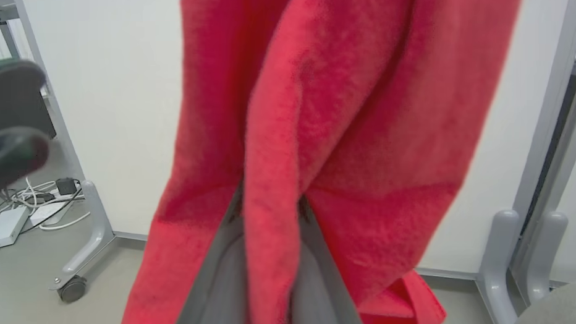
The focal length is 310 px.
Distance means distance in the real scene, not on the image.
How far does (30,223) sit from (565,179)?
148.7 centimetres

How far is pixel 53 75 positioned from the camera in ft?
2.086

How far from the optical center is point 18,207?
1068 millimetres

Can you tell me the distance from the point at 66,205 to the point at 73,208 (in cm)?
3.2

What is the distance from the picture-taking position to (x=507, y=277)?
62.1 cm

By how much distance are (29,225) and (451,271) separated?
131.0 centimetres

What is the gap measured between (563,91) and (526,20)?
0.129m

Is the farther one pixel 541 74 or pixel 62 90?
pixel 62 90

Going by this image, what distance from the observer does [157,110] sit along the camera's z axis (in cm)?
62.2

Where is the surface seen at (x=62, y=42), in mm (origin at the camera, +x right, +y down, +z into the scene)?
(-473, -251, 597)

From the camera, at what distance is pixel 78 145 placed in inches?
28.17

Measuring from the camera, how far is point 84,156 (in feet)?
2.392

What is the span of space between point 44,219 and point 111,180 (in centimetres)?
51.6

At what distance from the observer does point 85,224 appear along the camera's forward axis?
39.19 inches

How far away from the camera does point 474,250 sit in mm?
615

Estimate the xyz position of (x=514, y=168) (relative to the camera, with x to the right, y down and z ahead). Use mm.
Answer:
(387, 11, 526)

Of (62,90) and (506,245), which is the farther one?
(62,90)

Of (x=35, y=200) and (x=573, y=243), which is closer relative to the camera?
(x=573, y=243)

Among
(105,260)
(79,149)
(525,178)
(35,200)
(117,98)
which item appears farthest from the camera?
(35,200)

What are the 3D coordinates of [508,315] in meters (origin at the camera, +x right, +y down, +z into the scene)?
(0.406, 0.282, 0.558)

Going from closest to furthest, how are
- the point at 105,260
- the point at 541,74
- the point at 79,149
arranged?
the point at 541,74, the point at 79,149, the point at 105,260

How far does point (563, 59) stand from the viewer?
441mm

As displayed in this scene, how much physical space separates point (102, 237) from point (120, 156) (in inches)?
10.64
